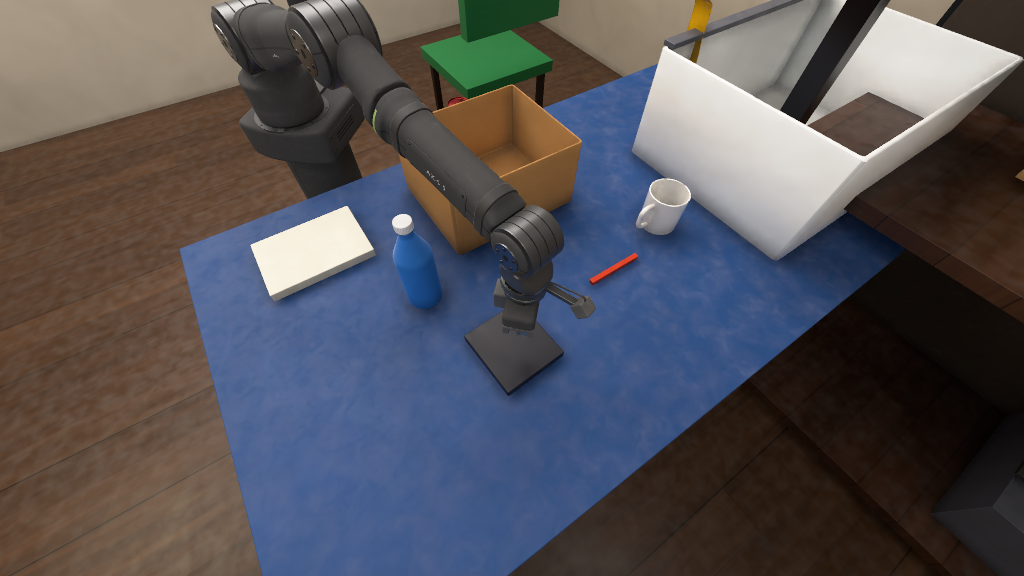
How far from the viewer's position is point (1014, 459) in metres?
1.093

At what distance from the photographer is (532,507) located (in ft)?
1.978

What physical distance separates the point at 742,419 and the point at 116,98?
3.586 meters

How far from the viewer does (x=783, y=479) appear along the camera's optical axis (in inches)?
50.57

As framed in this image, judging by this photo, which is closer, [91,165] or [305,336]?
[305,336]

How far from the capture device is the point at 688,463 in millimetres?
1310

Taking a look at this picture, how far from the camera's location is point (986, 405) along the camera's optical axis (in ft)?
4.342

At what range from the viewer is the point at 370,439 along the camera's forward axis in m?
0.657

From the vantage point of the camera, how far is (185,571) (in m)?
1.139

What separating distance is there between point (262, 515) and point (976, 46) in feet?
5.548

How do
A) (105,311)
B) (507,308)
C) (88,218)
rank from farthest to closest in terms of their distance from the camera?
1. (88,218)
2. (105,311)
3. (507,308)

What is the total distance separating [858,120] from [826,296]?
526 mm

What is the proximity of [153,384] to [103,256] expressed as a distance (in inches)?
31.25

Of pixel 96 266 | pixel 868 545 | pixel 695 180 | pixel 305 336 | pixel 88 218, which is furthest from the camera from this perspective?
pixel 88 218

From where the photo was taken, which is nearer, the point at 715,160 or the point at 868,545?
the point at 715,160

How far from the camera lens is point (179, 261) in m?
1.768

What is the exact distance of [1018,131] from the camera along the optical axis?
38.57 inches

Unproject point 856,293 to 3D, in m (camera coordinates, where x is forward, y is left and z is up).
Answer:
(1.529, -1.331, -0.021)

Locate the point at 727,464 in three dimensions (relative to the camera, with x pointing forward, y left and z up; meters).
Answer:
(1.309, -0.712, -0.583)

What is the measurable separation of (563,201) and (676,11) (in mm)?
1930

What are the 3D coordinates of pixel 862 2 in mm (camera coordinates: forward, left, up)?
(699, -618, 504)

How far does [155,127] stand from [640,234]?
2.886 metres

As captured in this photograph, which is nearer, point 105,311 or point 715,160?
point 715,160
